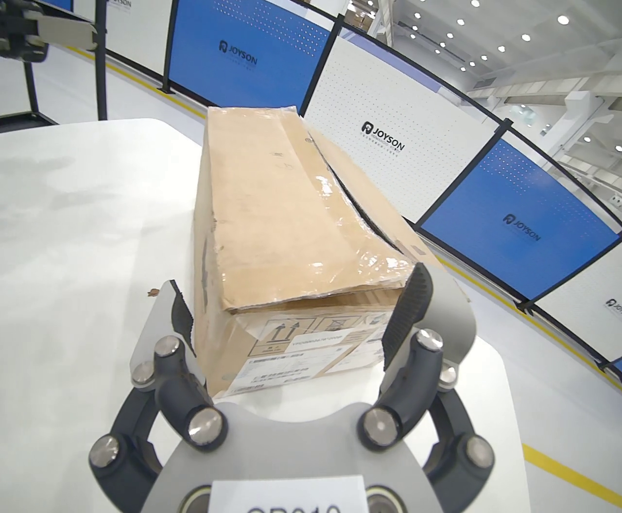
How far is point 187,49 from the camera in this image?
202.6cm

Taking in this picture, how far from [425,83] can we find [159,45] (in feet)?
7.845

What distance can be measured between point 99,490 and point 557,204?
9.469ft

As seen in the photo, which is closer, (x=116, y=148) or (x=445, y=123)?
(x=116, y=148)

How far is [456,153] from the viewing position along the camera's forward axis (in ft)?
6.309

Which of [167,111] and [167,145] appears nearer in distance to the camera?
[167,145]

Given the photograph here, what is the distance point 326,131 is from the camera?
217.9 cm

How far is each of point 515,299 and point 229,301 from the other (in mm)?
3154

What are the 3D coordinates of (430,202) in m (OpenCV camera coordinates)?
(1.217, -0.468, 2.203)

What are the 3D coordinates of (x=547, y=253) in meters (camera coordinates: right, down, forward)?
(2.269, 0.007, 2.019)

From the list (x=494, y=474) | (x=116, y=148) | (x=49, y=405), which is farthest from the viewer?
(x=116, y=148)

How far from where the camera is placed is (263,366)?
205 mm

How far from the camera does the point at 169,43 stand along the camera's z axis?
6.667 ft

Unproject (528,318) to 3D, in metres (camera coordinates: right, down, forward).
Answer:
(2.169, 0.632, 2.116)

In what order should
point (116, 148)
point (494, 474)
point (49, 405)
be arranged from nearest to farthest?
point (49, 405) → point (494, 474) → point (116, 148)

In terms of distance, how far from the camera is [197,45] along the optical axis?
1986mm

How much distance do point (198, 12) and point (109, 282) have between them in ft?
8.801

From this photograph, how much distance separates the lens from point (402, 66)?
1.757 m

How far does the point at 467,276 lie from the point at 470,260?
25.8 centimetres

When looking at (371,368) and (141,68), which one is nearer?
(371,368)

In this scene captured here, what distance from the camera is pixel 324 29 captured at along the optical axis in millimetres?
1726

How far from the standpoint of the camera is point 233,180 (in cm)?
16.8

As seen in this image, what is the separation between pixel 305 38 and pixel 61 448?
8.114ft
